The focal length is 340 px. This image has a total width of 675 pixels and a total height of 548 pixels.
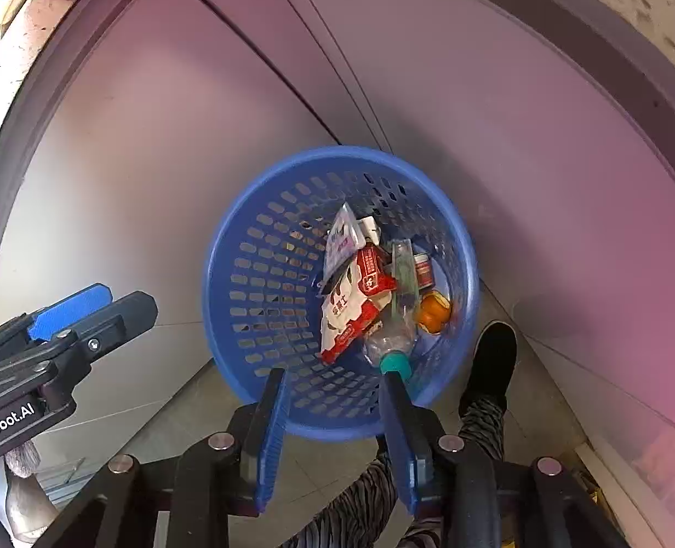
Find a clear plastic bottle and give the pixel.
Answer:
(389, 340)

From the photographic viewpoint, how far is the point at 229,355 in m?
0.308

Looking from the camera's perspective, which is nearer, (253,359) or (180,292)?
(253,359)

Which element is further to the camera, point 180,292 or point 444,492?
point 180,292

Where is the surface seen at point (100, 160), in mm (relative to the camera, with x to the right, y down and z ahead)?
(-203, -102, 228)

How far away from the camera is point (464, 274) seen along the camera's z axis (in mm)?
235

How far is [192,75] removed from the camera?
22.8cm

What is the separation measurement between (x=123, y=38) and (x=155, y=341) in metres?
0.565

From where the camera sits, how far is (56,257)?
26.2 cm

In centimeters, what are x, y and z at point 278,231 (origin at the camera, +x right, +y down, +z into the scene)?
(-6.6, -4.7, 37.3)

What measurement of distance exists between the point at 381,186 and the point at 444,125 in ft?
0.359

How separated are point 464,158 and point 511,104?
0.115 meters

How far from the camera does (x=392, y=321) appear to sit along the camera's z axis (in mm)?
386

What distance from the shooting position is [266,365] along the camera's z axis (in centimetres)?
34.3

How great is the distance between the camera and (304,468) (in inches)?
32.25

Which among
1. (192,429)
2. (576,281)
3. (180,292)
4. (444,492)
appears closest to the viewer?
(444,492)

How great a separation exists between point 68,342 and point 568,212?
23.2 cm

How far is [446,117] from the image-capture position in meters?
0.195

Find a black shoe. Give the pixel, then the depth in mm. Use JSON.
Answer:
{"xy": [490, 364], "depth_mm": 621}
